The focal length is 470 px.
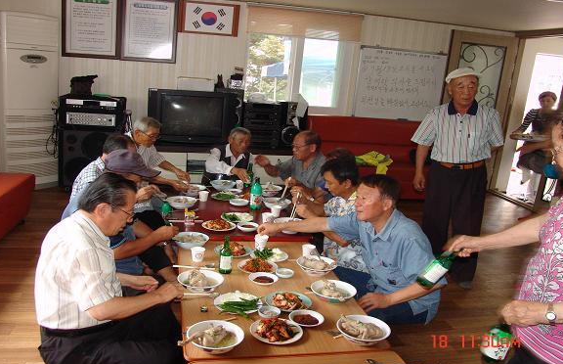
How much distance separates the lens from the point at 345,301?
7.12 feet

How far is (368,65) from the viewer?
6790 millimetres

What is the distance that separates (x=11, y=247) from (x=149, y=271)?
173 centimetres

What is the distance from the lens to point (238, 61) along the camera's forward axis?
639 centimetres

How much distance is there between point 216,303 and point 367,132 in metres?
5.20

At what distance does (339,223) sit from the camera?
2829 millimetres

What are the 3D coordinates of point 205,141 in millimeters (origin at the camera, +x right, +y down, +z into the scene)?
(-938, -503, 5901)

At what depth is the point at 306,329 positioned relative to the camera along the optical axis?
1918mm

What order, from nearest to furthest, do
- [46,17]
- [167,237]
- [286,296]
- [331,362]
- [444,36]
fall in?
[331,362] < [286,296] < [167,237] < [46,17] < [444,36]

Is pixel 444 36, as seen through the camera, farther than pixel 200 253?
Yes

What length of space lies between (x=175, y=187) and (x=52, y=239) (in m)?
1.80

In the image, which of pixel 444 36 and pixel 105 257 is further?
pixel 444 36

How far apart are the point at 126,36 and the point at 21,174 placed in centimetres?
229

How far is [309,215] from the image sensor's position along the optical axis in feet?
10.2

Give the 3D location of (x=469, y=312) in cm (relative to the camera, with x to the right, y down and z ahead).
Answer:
(149, 103, 374)

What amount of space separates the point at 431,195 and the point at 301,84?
125 inches

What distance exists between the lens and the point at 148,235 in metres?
2.69

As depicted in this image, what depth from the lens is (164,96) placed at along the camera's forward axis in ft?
18.6

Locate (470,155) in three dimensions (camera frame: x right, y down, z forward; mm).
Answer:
(1573, -223, 3927)

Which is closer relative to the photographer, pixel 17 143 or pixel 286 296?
pixel 286 296

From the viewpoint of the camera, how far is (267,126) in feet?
19.7

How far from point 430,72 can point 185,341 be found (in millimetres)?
6273

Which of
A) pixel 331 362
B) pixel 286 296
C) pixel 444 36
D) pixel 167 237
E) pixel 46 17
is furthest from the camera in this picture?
pixel 444 36
